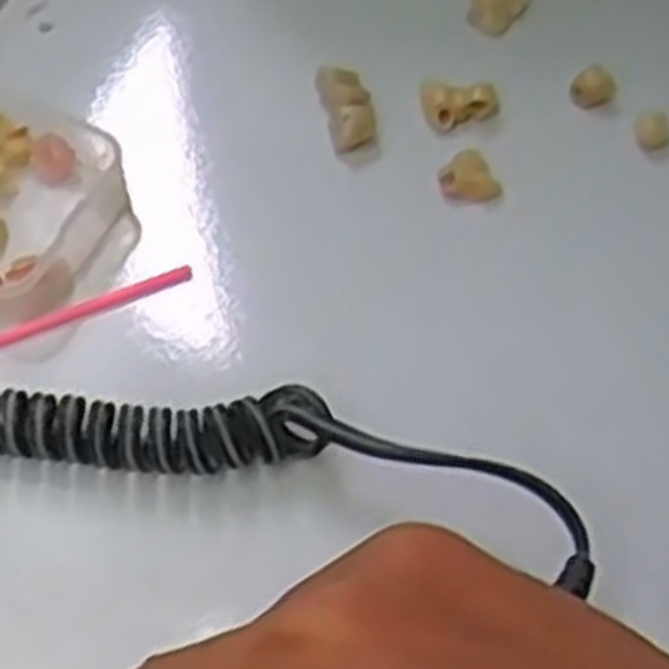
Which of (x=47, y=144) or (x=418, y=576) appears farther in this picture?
(x=47, y=144)

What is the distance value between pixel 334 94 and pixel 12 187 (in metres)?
0.090

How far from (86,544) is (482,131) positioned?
0.154 metres

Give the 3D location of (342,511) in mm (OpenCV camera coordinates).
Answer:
(2, 41, 284)

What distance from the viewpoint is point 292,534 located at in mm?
281

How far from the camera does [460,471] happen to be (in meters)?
0.264

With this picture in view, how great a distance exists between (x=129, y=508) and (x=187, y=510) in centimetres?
1.4

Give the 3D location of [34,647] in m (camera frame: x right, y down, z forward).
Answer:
(-0.066, 0.069, 0.267)

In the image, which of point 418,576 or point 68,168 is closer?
point 418,576

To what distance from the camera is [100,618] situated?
0.886 feet

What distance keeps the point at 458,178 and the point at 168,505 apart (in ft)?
0.376

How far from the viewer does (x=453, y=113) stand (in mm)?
334

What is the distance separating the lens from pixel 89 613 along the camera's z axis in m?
0.271

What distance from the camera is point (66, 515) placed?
0.927ft

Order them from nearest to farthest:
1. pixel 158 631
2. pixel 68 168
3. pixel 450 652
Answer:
pixel 450 652 < pixel 158 631 < pixel 68 168

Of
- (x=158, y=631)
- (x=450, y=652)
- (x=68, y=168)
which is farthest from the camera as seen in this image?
(x=68, y=168)

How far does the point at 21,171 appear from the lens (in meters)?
0.328

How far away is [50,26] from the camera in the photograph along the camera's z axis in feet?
1.174

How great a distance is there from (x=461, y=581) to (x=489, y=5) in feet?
0.665

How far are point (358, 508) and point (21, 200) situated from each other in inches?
4.87

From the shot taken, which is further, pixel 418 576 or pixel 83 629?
pixel 83 629

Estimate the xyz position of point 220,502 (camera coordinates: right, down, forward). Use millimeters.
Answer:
(-27, 39, 284)

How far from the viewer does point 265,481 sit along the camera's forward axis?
28.6 centimetres
